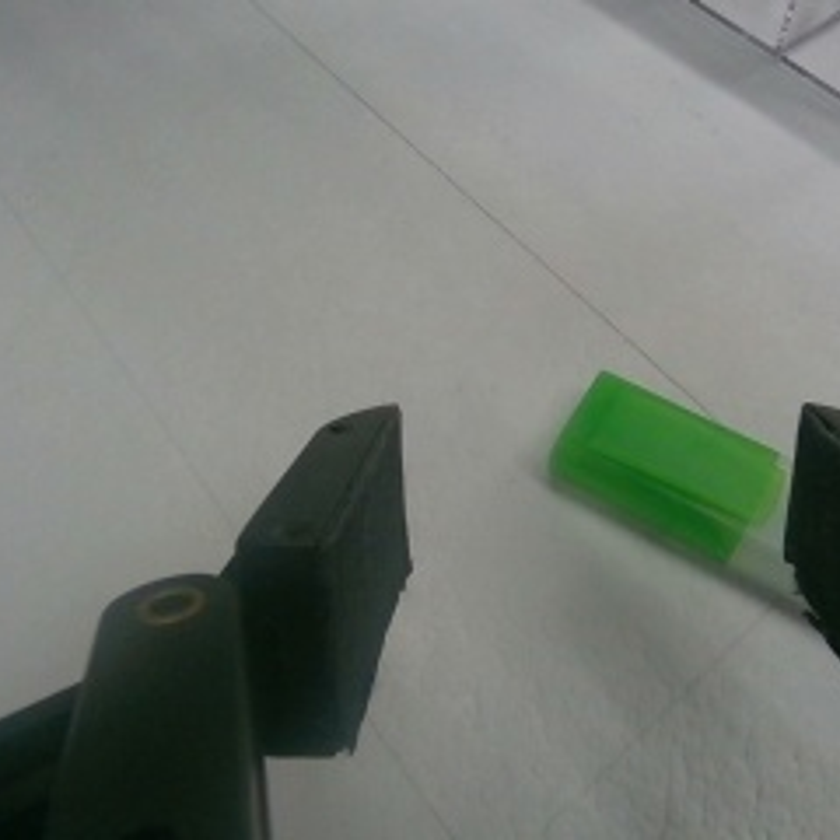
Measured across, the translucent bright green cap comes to 2.4 centimetres.
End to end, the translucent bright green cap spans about 4.1 centimetres.
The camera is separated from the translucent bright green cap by 14.5 centimetres.
